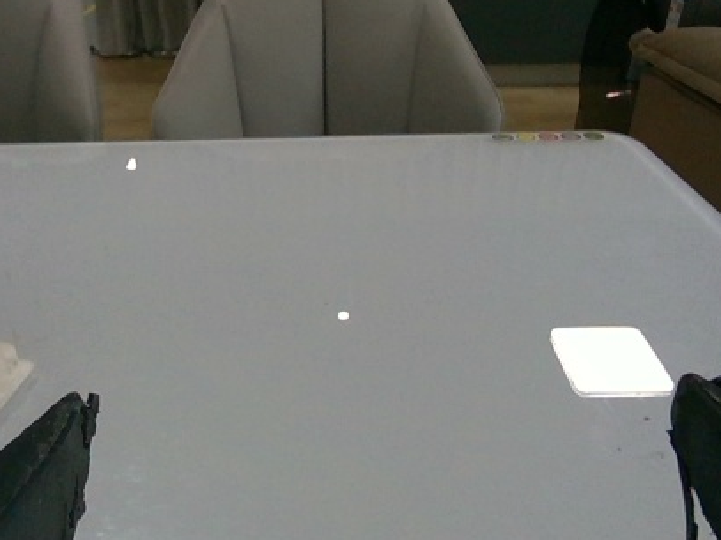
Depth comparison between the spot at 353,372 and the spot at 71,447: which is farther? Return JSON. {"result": "spot at 353,372"}
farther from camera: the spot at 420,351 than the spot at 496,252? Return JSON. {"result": false}
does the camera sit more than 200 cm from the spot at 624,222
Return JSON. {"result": false}
